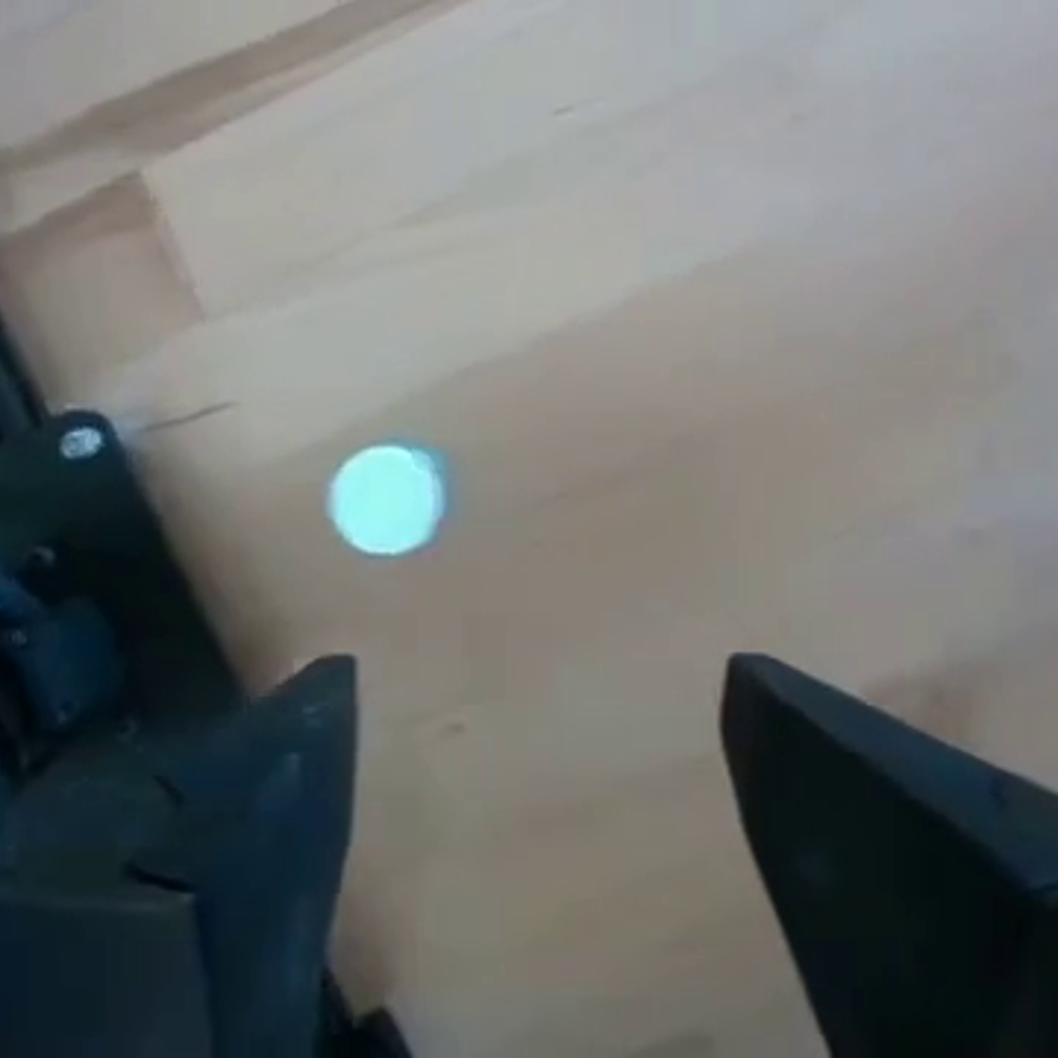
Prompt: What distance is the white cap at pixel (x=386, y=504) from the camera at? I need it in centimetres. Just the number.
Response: 23.5

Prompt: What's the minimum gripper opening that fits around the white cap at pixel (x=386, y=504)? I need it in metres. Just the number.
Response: 0.030

